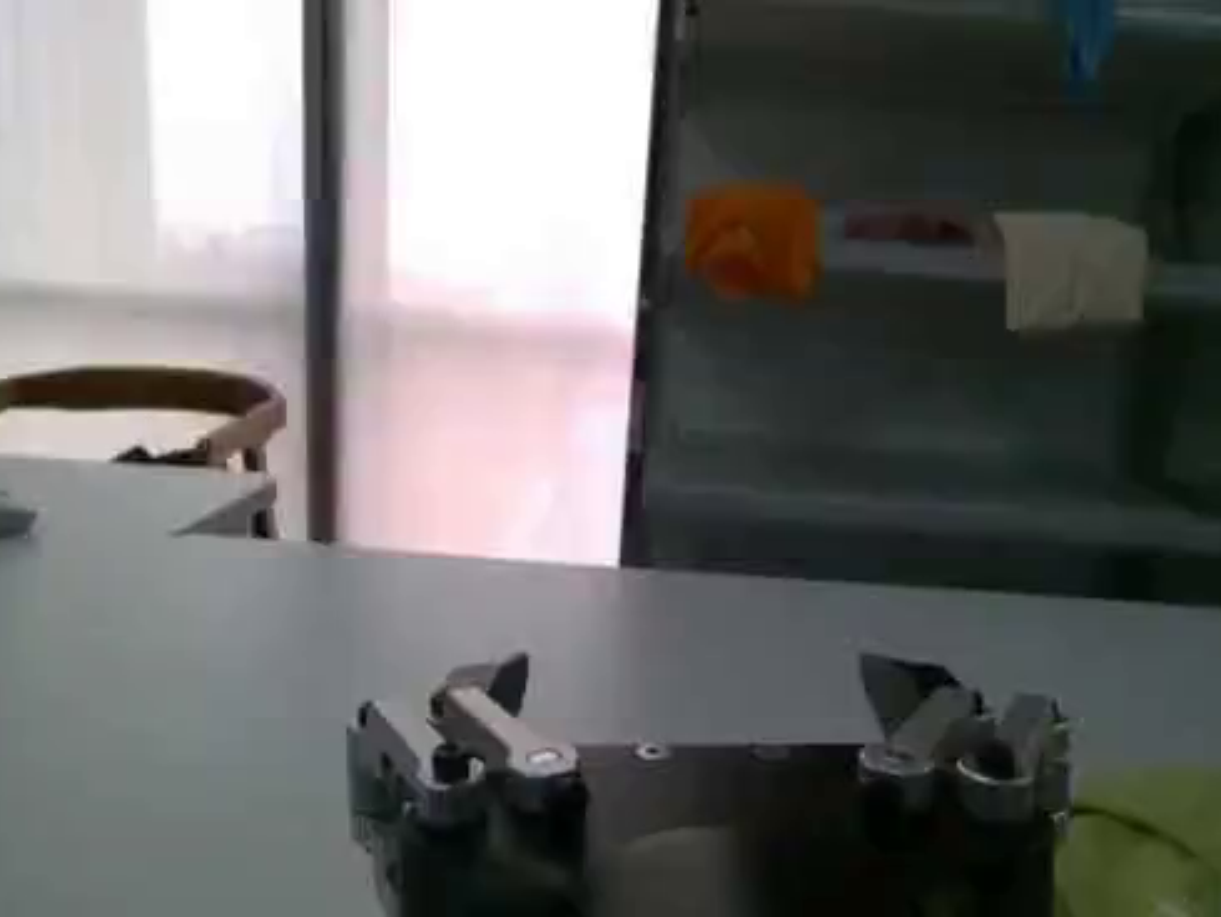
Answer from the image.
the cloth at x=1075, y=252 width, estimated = 19.7 cm.
